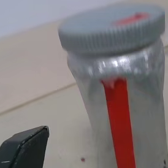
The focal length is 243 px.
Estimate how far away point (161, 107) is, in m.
0.13
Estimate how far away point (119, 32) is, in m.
0.10
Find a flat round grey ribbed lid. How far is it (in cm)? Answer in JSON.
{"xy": [112, 28], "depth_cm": 9.6}
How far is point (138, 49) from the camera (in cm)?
10.3
